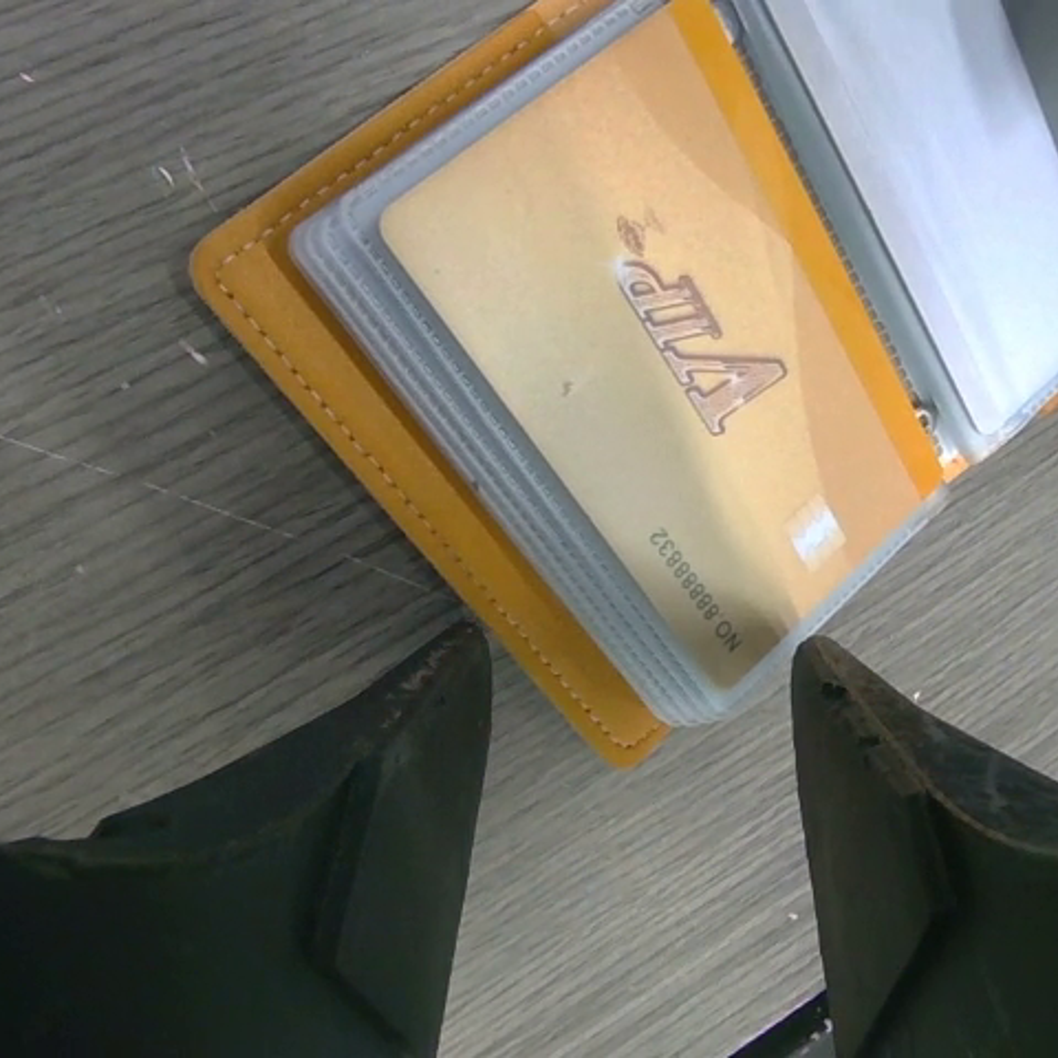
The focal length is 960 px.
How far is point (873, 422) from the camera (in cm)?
15.0
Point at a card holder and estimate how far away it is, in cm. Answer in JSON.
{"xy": [565, 292], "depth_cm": 12.3}
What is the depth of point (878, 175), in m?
0.14
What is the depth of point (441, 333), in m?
0.12
